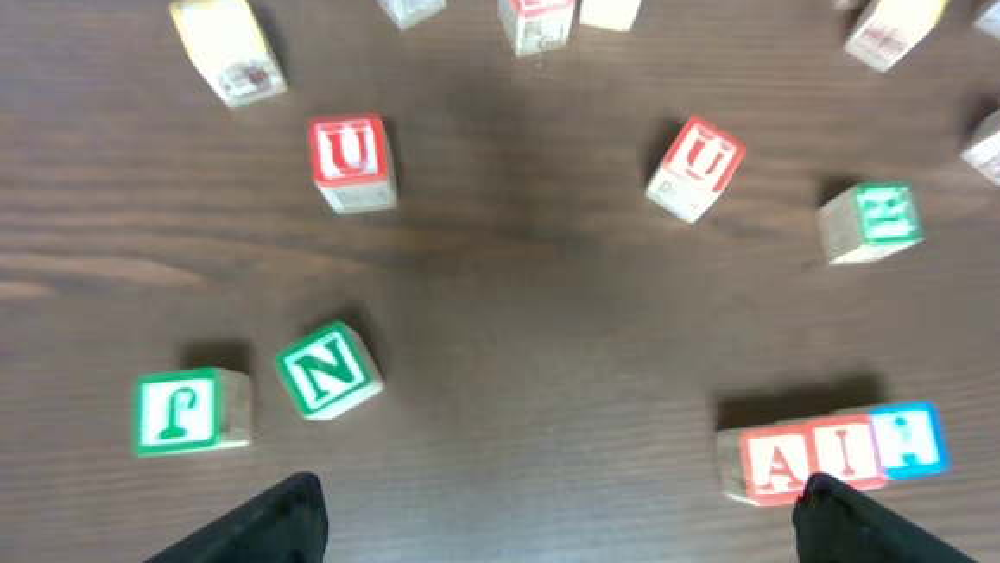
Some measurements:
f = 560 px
**Question:** Does nudging the red-edged block at (841,436) toward the left edge of the picture mean closing in on the cube at (351,151) sideways?
[1] no
[2] yes
**Answer:** [2] yes

**Question:** Is it wrong to say the red-edged block at (841,436) isn't to the left of the cube at (351,151)?
[1] no
[2] yes
**Answer:** [1] no

